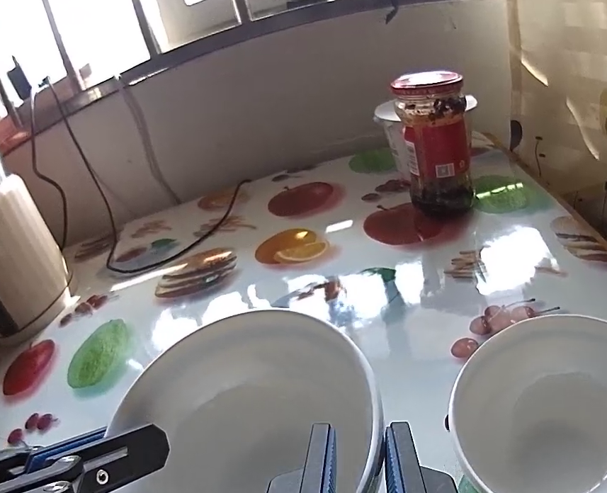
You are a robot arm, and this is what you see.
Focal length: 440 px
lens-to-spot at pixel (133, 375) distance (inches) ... 13.5
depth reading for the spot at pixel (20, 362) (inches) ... 16.6
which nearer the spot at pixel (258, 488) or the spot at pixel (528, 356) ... spot at pixel (258, 488)
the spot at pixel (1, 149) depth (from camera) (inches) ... 24.2
